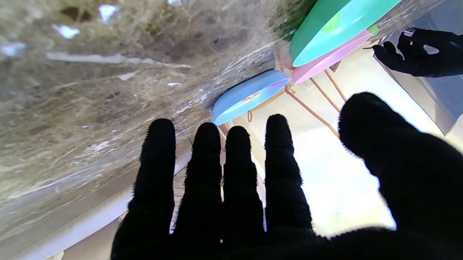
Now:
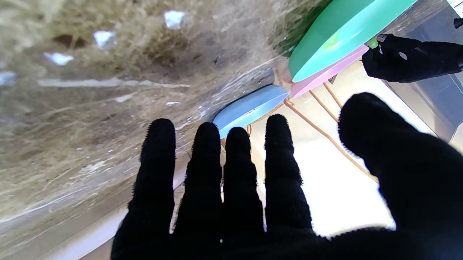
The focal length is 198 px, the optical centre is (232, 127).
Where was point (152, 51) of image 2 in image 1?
[154, 27]
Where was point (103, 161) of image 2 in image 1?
[107, 141]
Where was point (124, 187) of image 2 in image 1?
[127, 170]
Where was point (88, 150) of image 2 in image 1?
[92, 129]
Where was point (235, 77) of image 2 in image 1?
[236, 59]
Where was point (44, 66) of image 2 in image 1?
[52, 39]
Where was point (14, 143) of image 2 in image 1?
[24, 117]
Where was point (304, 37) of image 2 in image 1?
[305, 19]
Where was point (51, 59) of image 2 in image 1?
[59, 32]
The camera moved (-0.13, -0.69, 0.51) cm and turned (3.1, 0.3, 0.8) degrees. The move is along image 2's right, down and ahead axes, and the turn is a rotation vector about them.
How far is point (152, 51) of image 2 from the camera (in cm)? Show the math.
Match in image 1: (154, 27)
Lens distortion: small
Without the rotation = (154, 27) rotated by (-3.1, -0.3, -0.8) degrees = (153, 41)
Shift in y = 41 - 51 = -10 px
Pixels from centre = 41 - 127 = -86 px
Depth = (focal length × move down - pixels from centre × move ahead) / shift = (198 × (-0.69) - (-86) × 0.51) / (-10) = (-136.62 - (-43.86)) / (-10) = -92.76 / (-10) = 9.3 cm
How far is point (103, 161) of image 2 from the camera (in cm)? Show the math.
Match in image 1: (107, 141)
Lens distortion: small
Without the rotation = (107, 141) rotated by (-3.1, -0.3, -0.8) degrees = (105, 154)
Shift in y = 154 - 161 = -7 px, too small to triangulate
Depth by eye ≈ 20.6 cm
